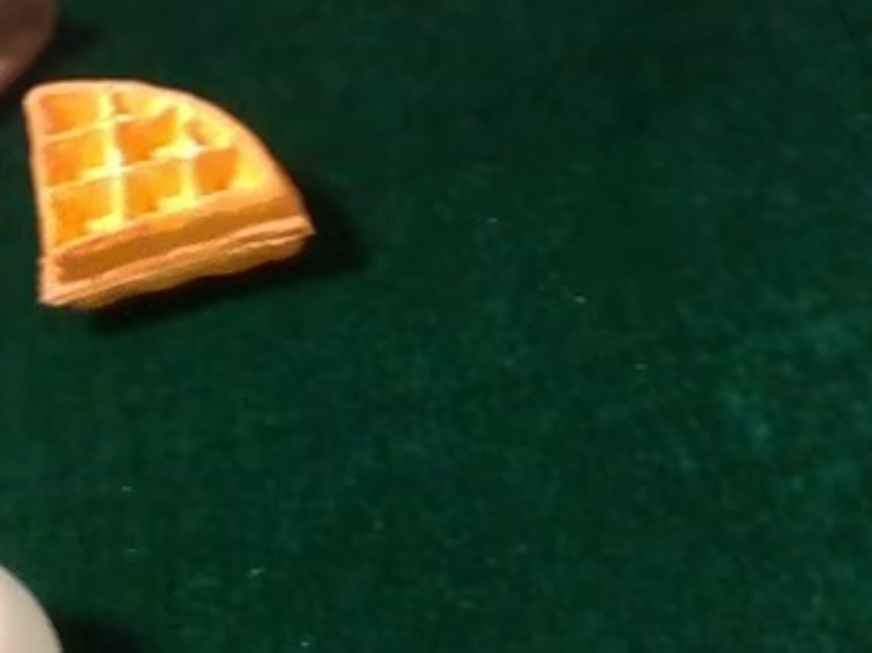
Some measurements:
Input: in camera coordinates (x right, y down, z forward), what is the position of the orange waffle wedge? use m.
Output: -0.105, -0.027, 0.500
